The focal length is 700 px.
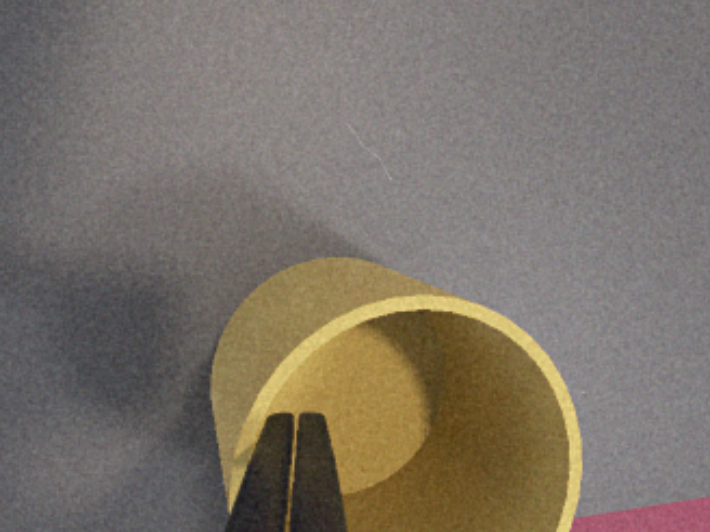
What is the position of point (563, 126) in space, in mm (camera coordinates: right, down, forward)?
(72, -49, 240)

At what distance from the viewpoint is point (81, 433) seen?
0.212 meters

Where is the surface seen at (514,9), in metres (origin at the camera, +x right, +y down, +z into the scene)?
(0.054, -0.087, 0.230)

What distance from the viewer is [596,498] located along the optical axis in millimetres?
259

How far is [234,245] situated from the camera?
0.217m

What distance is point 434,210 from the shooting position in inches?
9.12

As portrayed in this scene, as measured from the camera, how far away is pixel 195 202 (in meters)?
0.212

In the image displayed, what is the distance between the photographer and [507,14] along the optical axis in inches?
9.06

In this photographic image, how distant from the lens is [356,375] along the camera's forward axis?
0.745 ft

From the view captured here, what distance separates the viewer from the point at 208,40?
20.7 cm

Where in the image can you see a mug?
(410, 446)
